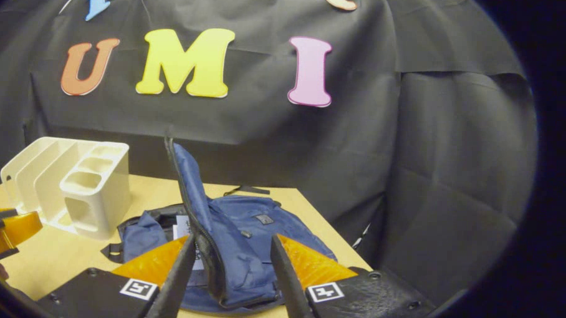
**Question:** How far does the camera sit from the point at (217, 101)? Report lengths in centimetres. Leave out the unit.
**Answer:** 66.4

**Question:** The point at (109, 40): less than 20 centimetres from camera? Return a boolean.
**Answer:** false

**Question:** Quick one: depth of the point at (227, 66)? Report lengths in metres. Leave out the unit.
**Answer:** 0.641

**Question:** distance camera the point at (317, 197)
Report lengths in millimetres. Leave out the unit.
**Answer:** 846

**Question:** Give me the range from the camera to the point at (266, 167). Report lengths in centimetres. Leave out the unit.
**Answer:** 77.2

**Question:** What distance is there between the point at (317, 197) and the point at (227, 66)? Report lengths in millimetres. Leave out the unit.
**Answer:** 677

